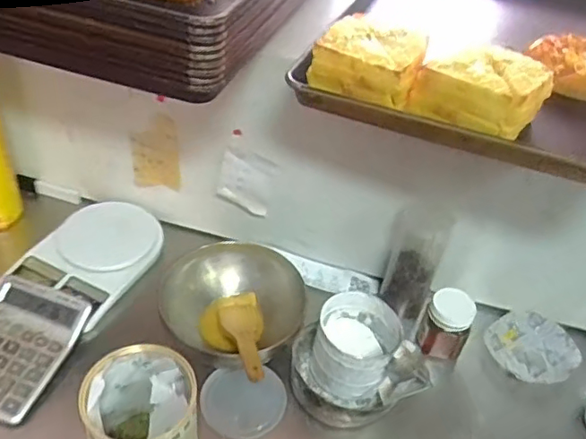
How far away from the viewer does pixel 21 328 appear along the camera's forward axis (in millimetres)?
791

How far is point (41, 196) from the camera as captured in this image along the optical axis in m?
1.00

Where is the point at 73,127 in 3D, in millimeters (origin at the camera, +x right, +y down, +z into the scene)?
(-346, -145, 909)

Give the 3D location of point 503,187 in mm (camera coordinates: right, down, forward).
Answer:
(290, -44, 797)

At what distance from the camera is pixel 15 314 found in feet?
2.61

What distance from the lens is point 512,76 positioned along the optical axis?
0.59 metres

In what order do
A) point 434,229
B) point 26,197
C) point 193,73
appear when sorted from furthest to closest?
point 26,197 > point 434,229 > point 193,73

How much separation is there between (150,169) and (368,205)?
35.4 centimetres

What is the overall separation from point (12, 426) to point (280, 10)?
0.62 m

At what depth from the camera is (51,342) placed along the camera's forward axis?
2.604 feet

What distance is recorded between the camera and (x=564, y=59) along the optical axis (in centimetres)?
70.0

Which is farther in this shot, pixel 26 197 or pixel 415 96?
pixel 26 197

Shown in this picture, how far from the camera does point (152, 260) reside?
91.3 centimetres

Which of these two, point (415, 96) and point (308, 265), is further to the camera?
point (308, 265)

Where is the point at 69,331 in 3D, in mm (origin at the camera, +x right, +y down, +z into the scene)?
(-314, 157, 810)

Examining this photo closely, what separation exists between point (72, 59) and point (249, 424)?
0.52m

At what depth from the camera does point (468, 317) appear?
0.80 m

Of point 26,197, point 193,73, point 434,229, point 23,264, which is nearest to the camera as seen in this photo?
point 193,73

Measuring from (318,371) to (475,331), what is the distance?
0.799ft

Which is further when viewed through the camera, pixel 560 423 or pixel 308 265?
pixel 308 265

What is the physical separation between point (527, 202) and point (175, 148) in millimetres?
519

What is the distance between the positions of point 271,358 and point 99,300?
0.27m

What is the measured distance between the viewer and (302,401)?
0.75 meters
